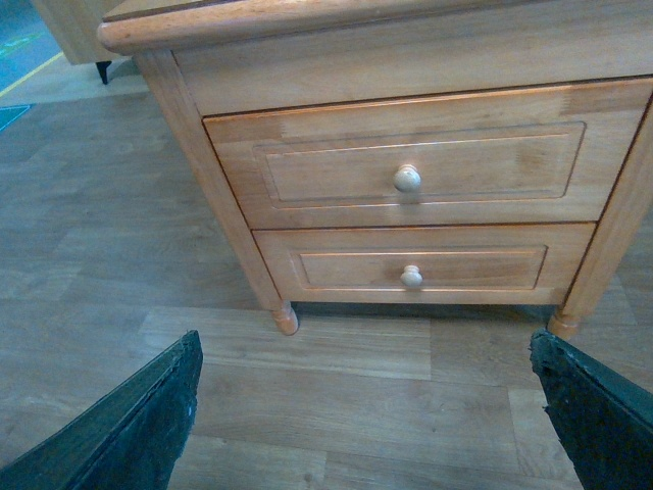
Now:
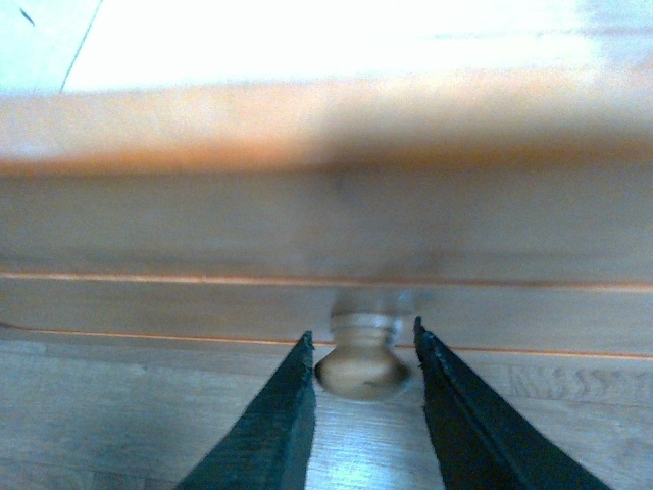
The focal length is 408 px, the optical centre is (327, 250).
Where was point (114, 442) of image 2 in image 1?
out of view
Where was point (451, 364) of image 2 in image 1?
on the gripper
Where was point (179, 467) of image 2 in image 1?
out of view
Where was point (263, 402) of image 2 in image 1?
on the gripper
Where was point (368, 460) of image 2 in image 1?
out of view
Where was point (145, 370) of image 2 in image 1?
[224, 442]
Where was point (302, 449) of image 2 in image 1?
on the gripper
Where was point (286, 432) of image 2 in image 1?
on the gripper
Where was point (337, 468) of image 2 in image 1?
out of view
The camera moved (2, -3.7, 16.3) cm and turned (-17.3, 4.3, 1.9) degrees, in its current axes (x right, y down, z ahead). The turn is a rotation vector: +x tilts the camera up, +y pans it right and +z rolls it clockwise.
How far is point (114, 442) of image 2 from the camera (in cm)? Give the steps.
Match in image 1: out of view, so can't triangulate
Depth ≈ 42.2 cm
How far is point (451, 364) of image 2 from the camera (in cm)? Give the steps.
Match in image 1: it moves with the camera, so can't triangulate
Depth ≈ 8.1 cm
